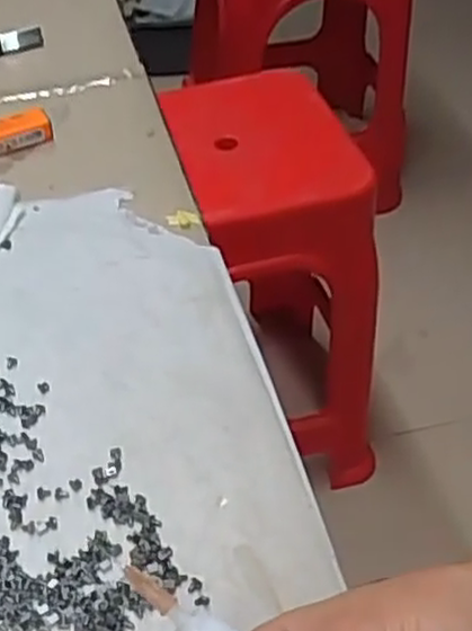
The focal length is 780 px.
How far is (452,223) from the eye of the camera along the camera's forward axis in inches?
69.56

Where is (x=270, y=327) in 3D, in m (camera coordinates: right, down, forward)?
(0.059, 0.026, 1.437)

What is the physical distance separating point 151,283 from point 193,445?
110mm

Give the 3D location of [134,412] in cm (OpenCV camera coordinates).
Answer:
(-4.6, 4.4, 35.3)

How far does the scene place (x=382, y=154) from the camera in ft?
5.342

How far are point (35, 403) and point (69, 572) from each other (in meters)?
0.093

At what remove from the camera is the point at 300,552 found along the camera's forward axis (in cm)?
30.6

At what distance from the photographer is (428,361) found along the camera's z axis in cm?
138.9

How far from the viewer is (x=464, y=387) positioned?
140.1 centimetres

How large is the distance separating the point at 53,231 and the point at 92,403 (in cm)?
13.0

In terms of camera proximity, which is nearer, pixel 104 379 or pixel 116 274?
pixel 104 379

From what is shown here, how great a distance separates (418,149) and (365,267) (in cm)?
77.9

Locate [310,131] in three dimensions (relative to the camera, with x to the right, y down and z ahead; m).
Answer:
(0.080, -0.203, 0.992)

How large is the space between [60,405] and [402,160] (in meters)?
1.394

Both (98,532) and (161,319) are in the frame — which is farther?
(161,319)

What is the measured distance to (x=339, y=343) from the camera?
103.3 cm

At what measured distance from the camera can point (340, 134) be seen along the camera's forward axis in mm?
989

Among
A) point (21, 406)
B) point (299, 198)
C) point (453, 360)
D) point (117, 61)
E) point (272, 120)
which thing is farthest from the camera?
point (453, 360)

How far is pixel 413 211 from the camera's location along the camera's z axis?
1712 millimetres

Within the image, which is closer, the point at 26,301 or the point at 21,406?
the point at 21,406

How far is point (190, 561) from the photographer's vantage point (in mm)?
299

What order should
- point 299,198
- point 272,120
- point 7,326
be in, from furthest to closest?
point 272,120 → point 299,198 → point 7,326

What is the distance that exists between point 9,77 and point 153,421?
0.333 meters
